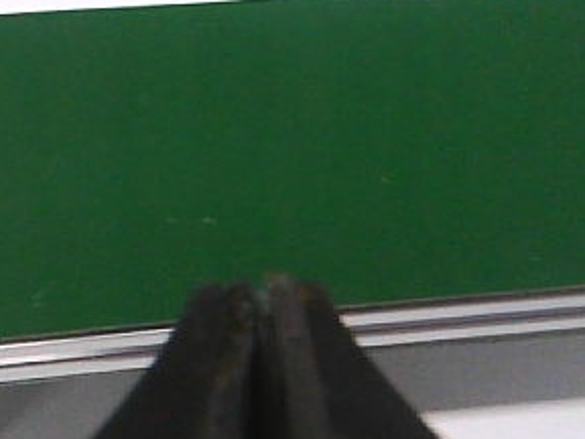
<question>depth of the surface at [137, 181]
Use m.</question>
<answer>0.337m or so.</answer>
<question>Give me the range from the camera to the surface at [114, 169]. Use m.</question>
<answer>Maybe 0.340m.</answer>
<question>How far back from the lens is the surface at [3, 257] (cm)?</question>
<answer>31.5cm from the camera.</answer>
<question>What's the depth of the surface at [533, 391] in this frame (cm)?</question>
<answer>Its depth is about 37.4cm.</answer>
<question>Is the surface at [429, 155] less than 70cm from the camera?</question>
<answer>Yes.</answer>
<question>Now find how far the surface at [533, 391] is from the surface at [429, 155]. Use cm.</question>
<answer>My estimate is 9.5cm.</answer>
